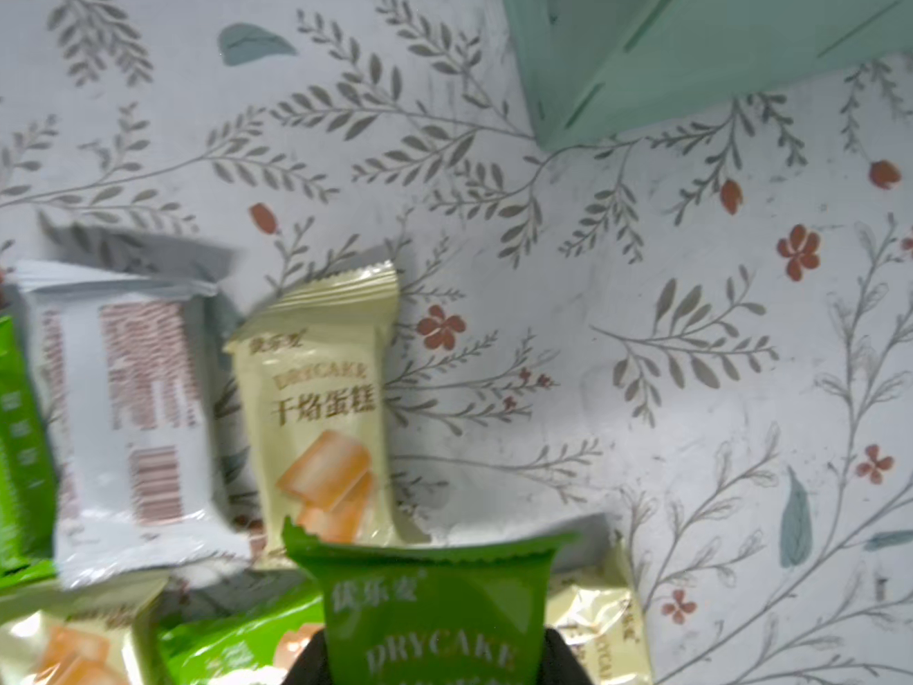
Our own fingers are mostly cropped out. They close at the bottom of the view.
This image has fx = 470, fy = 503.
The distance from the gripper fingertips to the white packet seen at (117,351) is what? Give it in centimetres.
11.5 centimetres
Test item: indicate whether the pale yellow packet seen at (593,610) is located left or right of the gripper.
Right
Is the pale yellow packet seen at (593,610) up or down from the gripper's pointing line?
Down
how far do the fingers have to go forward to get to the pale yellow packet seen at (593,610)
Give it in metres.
0.041 metres
